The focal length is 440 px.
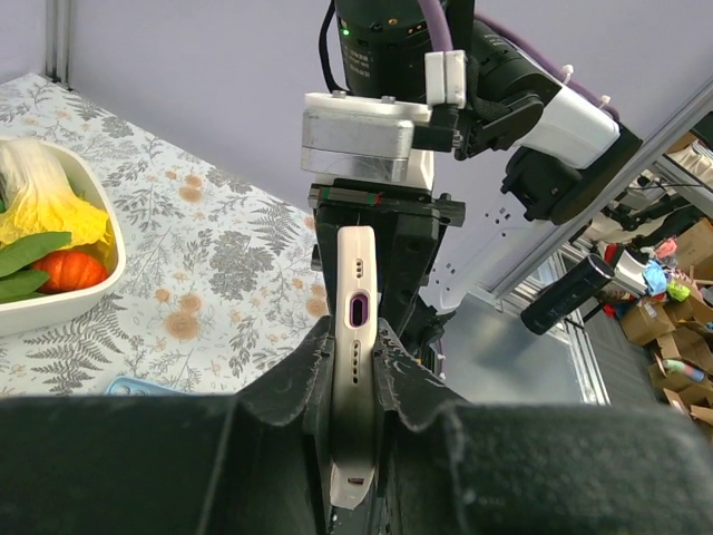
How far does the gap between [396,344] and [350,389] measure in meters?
0.017

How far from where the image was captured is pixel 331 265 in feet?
0.762

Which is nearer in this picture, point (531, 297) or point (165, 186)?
point (165, 186)

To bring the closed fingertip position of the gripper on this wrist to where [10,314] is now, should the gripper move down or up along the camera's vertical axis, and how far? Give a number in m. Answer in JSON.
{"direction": "down", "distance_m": 0.025}

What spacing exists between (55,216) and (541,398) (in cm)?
85.1

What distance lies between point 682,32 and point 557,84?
0.544m

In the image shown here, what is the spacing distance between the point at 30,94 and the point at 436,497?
0.970m

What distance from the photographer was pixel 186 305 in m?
0.615

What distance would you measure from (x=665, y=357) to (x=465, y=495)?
11.625ft

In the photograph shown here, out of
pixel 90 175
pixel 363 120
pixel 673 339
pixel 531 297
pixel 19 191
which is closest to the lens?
pixel 363 120

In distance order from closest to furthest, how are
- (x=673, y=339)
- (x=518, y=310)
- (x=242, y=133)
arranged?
1. (x=242, y=133)
2. (x=518, y=310)
3. (x=673, y=339)

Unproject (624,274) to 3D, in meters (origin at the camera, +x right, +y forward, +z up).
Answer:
(0.831, 1.343, -0.010)

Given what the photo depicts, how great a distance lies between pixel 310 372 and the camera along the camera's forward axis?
0.307 feet

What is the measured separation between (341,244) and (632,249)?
1.548 metres

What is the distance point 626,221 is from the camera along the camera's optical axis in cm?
134.0

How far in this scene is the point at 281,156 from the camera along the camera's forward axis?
0.888 m

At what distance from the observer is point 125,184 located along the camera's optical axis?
2.338 feet

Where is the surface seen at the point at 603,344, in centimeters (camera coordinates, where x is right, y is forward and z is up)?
(159.4, 280.1, -47.7)

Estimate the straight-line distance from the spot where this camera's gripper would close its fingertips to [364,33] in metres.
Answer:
0.156

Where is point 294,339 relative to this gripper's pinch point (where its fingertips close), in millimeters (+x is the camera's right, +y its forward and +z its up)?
(-95, 516, -84)

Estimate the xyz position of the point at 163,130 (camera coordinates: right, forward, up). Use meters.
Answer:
(-0.403, 0.892, 0.291)

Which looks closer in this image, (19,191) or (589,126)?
(589,126)

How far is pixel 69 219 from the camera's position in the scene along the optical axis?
1.647 feet

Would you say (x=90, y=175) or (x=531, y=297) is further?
(x=531, y=297)

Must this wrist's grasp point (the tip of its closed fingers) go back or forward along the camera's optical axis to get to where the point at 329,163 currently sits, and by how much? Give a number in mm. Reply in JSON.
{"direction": "forward", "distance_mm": 33}

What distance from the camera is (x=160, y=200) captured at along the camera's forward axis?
727 mm

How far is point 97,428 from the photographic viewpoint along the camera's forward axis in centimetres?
3.3
